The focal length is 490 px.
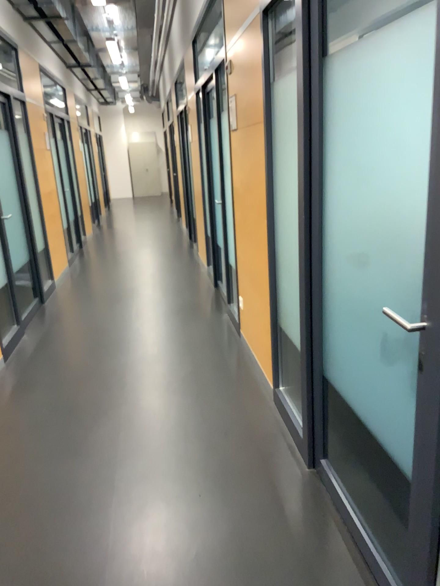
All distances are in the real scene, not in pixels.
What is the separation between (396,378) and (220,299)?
127 inches

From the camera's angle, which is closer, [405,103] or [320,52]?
[405,103]

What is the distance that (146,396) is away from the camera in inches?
119

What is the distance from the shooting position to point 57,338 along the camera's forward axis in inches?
159

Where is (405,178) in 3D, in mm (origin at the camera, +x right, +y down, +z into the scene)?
(469, -272, 1234)

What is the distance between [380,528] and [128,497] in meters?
1.04

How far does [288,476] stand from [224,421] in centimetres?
57

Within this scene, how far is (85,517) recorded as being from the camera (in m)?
2.03

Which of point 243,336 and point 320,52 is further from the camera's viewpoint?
point 243,336

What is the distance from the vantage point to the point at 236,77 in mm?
3193

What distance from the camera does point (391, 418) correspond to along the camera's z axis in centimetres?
146

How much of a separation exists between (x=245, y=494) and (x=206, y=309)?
101 inches

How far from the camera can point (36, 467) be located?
239cm

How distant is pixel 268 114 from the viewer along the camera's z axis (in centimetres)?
248

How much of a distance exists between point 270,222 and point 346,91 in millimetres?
1236

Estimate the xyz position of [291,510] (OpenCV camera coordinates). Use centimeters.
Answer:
(29, 91, 200)

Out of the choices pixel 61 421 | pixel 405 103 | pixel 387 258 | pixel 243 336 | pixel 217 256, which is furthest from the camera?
pixel 217 256

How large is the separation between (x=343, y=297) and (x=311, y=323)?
1.28 ft

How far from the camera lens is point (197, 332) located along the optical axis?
13.2ft

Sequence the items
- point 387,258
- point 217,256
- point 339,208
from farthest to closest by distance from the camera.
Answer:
point 217,256 > point 339,208 > point 387,258

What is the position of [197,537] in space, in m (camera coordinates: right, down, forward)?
(-0.08, 0.97, 1.90)

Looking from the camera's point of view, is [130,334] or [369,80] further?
[130,334]

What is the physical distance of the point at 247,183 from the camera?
9.12 ft
